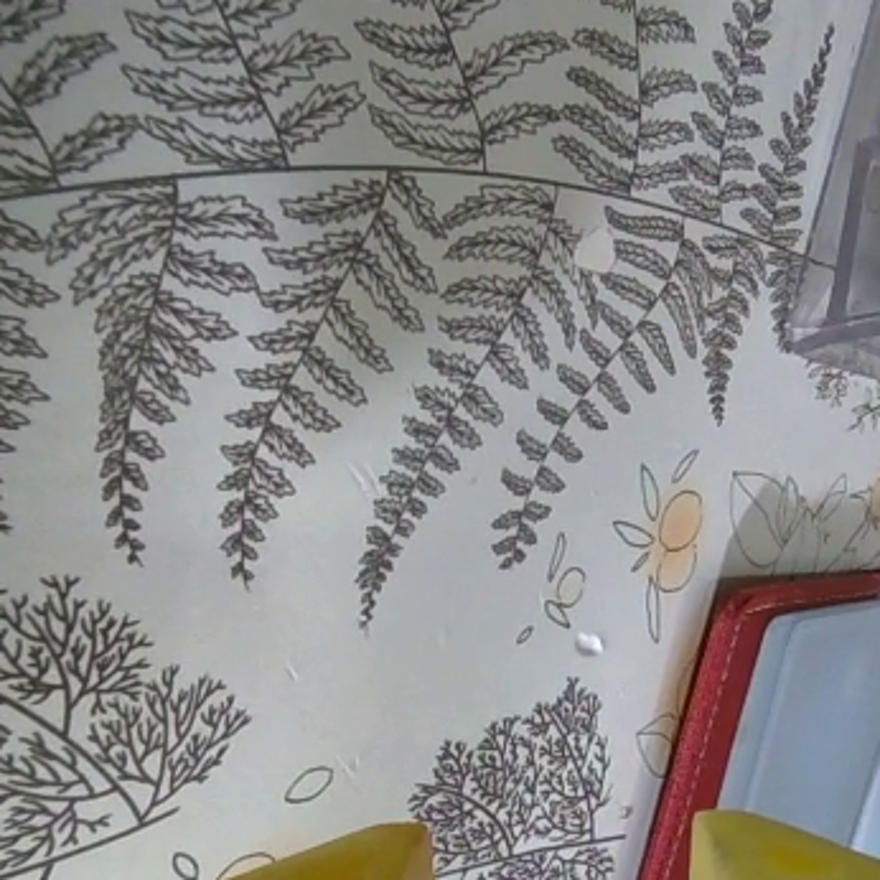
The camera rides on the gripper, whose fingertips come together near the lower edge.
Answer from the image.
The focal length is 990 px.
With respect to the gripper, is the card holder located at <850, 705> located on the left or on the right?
right
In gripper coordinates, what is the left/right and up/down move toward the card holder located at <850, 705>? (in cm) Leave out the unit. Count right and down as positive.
6.0, 5.4
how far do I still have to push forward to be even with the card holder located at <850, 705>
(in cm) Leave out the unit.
9.5
